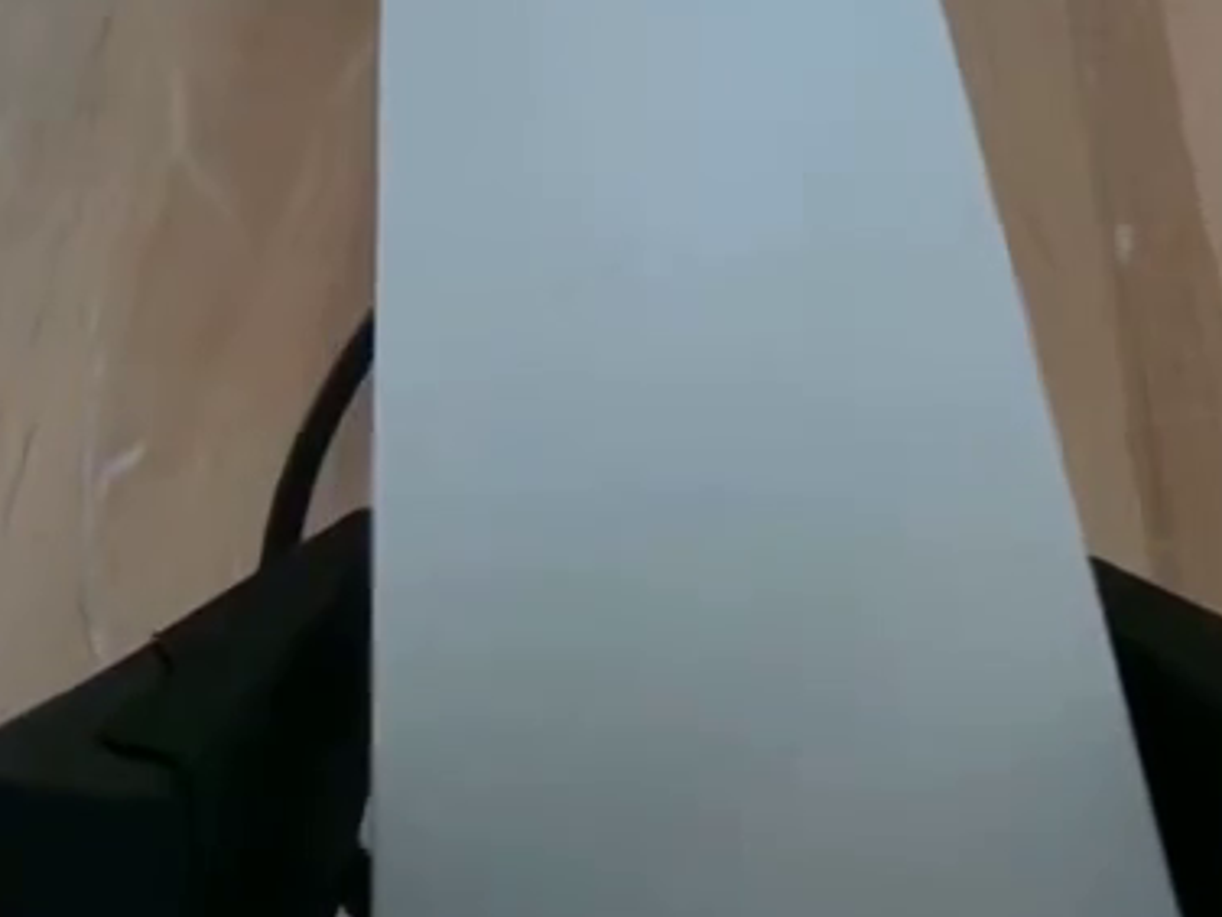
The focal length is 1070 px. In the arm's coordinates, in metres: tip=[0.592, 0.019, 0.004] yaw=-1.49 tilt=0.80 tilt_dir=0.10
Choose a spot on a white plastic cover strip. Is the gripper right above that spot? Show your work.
White plastic cover strip: at (758, 756)
Spot straight below the gripper: (687, 576)
Gap right in the image ≈ 0.001 m
Gap up in the image ≈ -0.021 m
Image right, in the arm's axes = (cos(yaw), sin(yaw)) = (cos(-1.49), sin(-1.49)) = (0.081, -0.997)
Image up, in the arm's axes = (-sin(yaw), cos(yaw)) = (0.997, 0.081)
Move = gap right * image right + gap up * image up = 0.001 * (0.081, -0.997) + (-0.021) * (0.997, 0.081) = (-0.021, -0.003) m
Target = tip + move = (0.592, 0.019) + (-0.021, -0.003) = (0.571, 0.016) m
Length of the move = sqrt((-0.021)^2 + (-0.003)^2) = 0.021 m
Lined up (within 0.02 m)? 0.021 >= 0.02, so no
